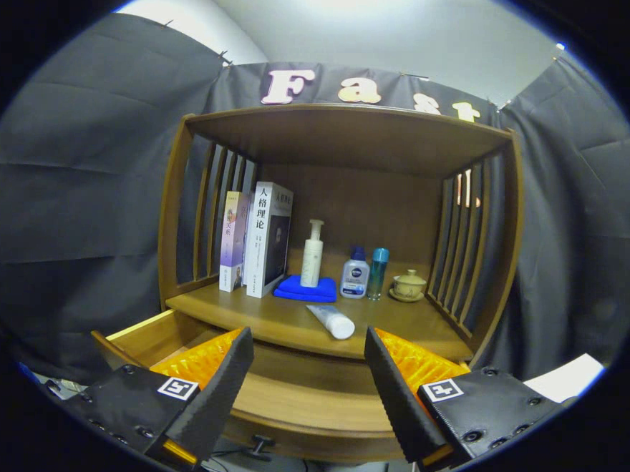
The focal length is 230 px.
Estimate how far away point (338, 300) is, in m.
0.516
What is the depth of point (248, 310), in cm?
40.2
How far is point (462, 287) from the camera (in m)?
0.386
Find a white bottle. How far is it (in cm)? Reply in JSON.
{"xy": [311, 245], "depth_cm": 55.0}
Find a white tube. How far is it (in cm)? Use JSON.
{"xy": [340, 325], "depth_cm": 32.5}
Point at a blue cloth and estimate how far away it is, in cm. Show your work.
Location: (289, 289)
Endpoints: (277, 286), (336, 290)
Apparent size = √((336 − 277)² + (290 − 286)²) = 59 px
True size ≈ 13.0 cm
Depth = focal length × true size / apparent size = 230 × 13.0 / 59 = 50.7 cm
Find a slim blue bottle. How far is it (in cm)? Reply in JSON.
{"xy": [381, 254], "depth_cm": 51.7}
